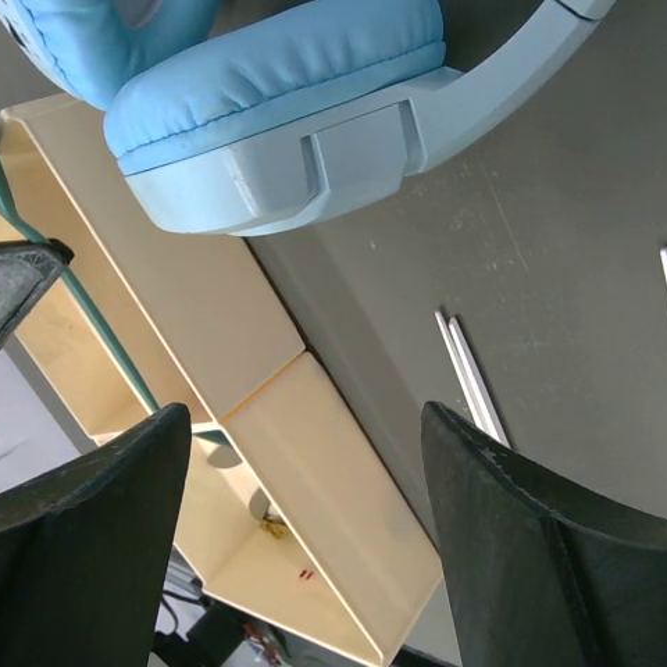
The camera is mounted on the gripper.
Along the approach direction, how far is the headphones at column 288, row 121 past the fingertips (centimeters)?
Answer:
3.9 centimeters.
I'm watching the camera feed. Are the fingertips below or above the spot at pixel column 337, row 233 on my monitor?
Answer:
Below.
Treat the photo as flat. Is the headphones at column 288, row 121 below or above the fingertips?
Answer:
Above.
